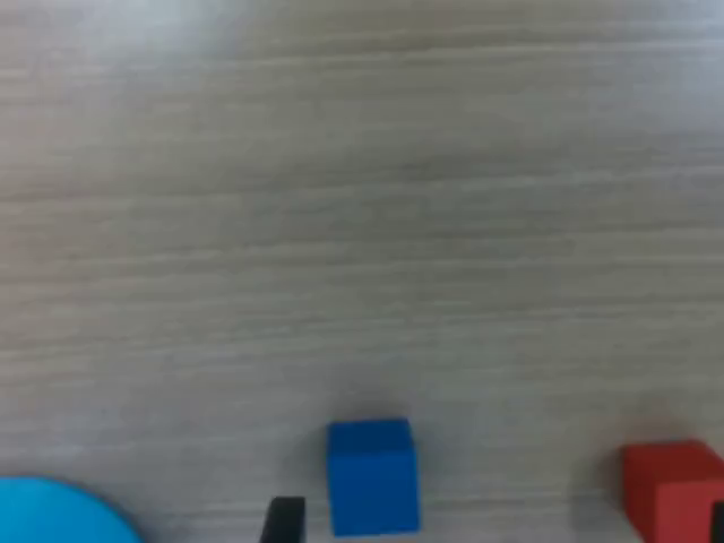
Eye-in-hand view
Query: Which of the two, pixel (x=353, y=466) or pixel (x=239, y=518), is further from the camera?
Result: pixel (x=239, y=518)
Query: What's the z-distance of the blue cube near (x=372, y=476) from the camera? Round it.
Result: roughly 20 cm
Query: Let me check the distance from pixel (x=644, y=137) to pixel (x=353, y=466). Round it.
Result: roughly 13 cm
Query: What's the distance to pixel (x=480, y=329) from the camera position? Round it.
Result: roughly 21 cm
Query: Check whether the distance from the camera to the red cube near (x=670, y=490) exceeds 10 cm. True or false?
Result: true
Query: What's the distance from my viewpoint to pixel (x=161, y=209)? Round it.
Result: roughly 20 cm
Query: What distance is pixel (x=656, y=480) from the camera at? Round it.
Result: roughly 20 cm
Query: Depth to pixel (x=644, y=137), please. Round it.
Result: roughly 20 cm
